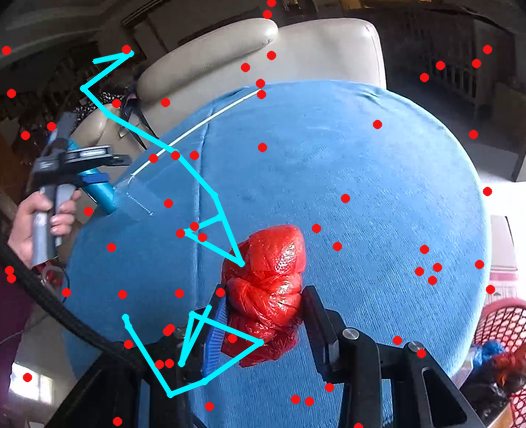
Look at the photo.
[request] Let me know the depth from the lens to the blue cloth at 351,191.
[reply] 25.1 cm
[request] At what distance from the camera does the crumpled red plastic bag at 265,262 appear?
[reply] 10.9 cm
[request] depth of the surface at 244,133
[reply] 45.6 cm
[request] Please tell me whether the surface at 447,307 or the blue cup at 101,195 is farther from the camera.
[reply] the blue cup at 101,195
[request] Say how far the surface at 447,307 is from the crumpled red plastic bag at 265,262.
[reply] 16.5 cm
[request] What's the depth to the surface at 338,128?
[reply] 34.9 cm
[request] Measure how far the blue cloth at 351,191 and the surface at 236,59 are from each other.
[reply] 62.6 cm
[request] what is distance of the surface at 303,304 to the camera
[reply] 10.3 cm
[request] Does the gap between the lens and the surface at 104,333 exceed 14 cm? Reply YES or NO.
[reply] YES
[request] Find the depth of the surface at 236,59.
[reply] 60.8 cm
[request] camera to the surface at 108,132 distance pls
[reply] 72.3 cm
